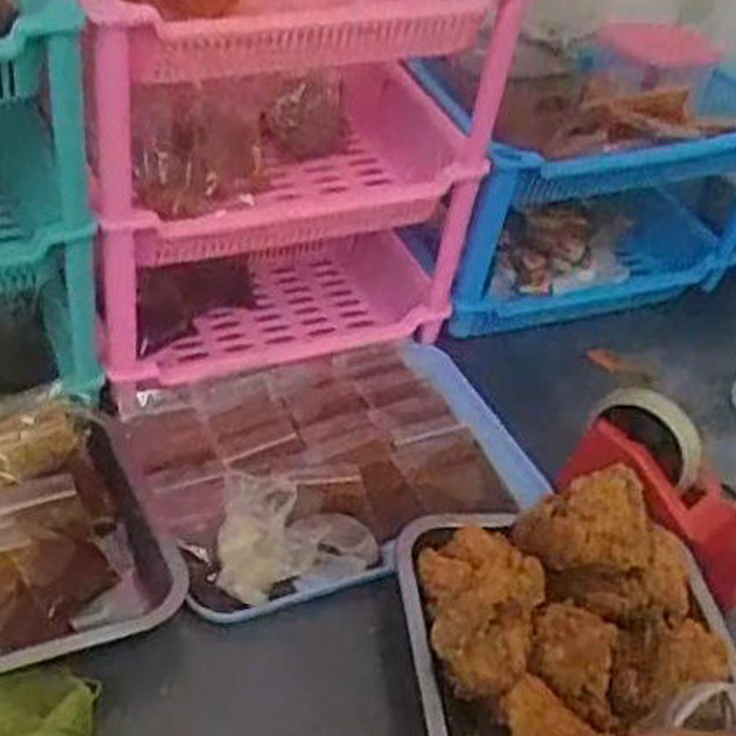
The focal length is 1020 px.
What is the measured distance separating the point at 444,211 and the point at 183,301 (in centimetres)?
23.7

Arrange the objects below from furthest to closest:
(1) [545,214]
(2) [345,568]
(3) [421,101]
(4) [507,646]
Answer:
1. (1) [545,214]
2. (3) [421,101]
3. (2) [345,568]
4. (4) [507,646]

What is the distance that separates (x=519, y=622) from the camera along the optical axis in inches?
24.66

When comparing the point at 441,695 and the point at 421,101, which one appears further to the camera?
the point at 421,101

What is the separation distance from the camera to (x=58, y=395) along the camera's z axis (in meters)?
0.743

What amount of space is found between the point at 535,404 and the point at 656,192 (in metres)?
0.214

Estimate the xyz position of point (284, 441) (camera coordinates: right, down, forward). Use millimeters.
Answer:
(-65, 57, 784)

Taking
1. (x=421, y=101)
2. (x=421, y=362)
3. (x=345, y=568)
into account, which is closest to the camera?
(x=345, y=568)

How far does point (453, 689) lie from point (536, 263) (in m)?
0.474

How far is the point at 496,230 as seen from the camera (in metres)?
0.915

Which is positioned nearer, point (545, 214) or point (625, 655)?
point (625, 655)

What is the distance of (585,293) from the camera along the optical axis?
0.974m

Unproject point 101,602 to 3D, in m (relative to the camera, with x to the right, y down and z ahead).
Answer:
(-0.182, 0.160, 0.671)

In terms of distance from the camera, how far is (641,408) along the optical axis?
0.769m

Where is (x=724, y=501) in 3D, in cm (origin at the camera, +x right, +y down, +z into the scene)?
(25.7, 9.9, 75.8)

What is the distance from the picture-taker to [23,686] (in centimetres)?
60.9

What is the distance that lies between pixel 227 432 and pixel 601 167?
372 mm

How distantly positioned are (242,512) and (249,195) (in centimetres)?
24.5

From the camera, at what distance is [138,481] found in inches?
28.50

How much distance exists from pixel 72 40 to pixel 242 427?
304mm

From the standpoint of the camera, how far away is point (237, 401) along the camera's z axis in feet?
2.601

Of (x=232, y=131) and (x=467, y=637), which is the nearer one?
(x=467, y=637)

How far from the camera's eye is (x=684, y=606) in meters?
0.663
